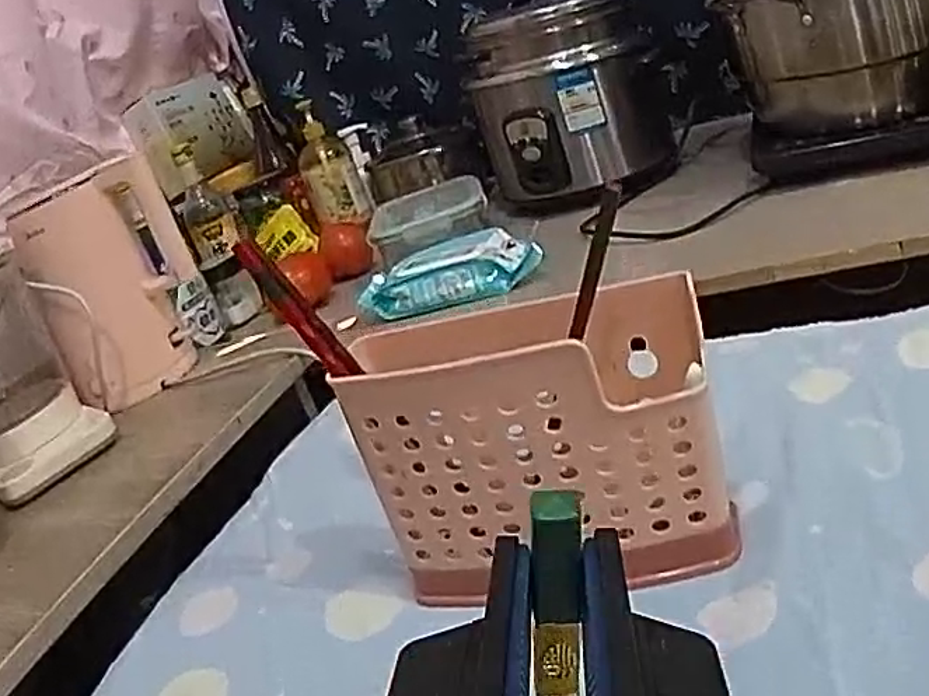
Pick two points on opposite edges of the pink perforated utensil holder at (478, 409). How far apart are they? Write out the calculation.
True size: about 18.1 cm
Edge pixels: (373, 482), (713, 418)
Size in the image = sqrt((713 - 373)^2 + (482 - 418)^2) = 346 px
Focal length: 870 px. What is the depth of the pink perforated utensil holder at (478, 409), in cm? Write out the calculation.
Distance = focal length * true size / size in the image = 870 * 18.1 / 346 = 45.5 cm
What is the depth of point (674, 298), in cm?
44.7
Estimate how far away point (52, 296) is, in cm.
78.0
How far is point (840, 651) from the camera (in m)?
0.36
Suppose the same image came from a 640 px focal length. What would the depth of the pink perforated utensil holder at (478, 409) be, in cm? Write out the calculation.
Distance = focal length * true size / size in the image = 640 * 18.1 / 346 = 33.5 cm
